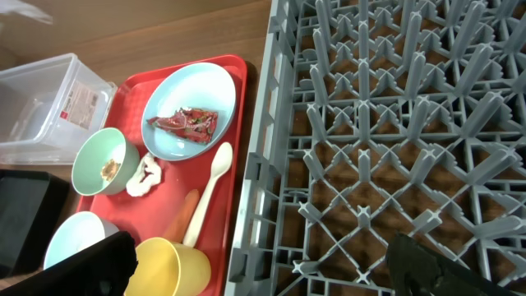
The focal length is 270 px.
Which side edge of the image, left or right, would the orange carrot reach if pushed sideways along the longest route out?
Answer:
Right
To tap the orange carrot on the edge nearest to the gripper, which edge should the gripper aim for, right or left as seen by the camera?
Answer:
Right
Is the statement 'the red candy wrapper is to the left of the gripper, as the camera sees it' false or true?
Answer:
True
